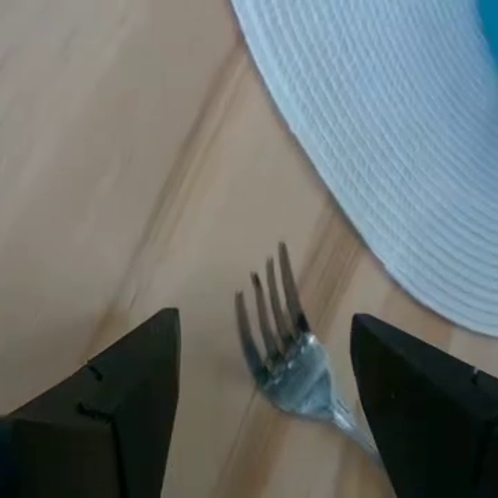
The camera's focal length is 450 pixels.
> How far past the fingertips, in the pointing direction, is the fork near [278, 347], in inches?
Around 1.5 in
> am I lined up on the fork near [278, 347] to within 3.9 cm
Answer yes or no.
Yes
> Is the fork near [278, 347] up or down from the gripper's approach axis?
Down
